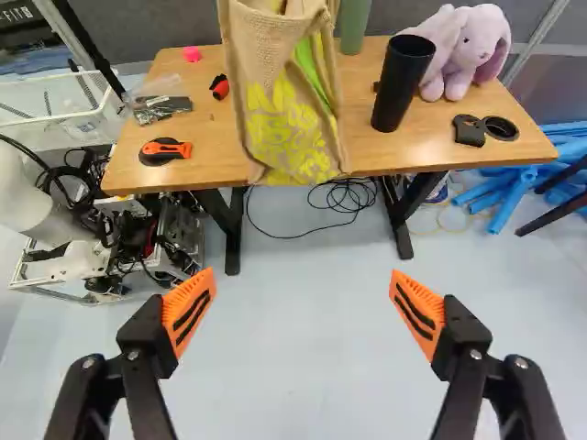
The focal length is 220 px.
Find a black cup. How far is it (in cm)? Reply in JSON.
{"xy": [400, 54], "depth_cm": 38.2}
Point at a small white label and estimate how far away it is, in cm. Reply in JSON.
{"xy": [158, 100], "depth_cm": 56.3}
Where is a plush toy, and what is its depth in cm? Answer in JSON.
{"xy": [471, 37], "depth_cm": 45.9}
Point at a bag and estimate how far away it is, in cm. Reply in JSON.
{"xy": [278, 40], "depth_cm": 19.1}
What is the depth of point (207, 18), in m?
0.747
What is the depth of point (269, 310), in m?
0.984
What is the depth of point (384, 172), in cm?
48.1
